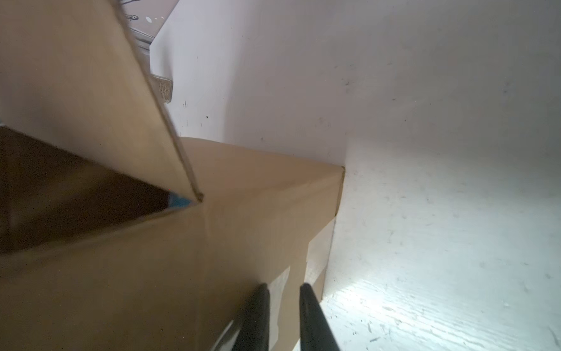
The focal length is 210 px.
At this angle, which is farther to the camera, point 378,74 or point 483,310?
point 378,74

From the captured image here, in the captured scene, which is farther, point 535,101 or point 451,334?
point 451,334

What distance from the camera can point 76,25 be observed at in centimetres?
4.0

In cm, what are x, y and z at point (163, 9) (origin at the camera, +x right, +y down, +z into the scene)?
(-29.2, -38.9, 53.4)

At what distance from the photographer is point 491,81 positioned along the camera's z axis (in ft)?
0.420

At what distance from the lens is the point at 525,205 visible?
4.72 inches

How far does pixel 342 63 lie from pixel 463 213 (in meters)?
0.149

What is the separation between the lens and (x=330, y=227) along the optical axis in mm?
194

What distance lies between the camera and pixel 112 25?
0.038m

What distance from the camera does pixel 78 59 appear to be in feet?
0.149

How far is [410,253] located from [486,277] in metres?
0.043

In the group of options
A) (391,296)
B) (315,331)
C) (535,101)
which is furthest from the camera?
(391,296)

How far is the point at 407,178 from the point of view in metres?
0.162

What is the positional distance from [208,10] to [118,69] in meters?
0.423

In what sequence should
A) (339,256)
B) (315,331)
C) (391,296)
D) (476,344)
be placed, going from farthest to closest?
(339,256)
(391,296)
(476,344)
(315,331)

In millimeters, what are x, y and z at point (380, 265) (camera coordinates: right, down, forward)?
(84, 71, 178)

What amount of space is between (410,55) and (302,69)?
0.106 metres

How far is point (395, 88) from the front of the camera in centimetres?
16.6

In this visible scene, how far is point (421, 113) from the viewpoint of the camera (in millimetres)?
154

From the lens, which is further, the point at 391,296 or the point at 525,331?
the point at 391,296

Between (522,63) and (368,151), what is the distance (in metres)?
0.099

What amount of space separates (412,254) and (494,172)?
0.242ft

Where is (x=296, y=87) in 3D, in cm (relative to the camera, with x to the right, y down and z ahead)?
(1.8, -9.3, 23.7)
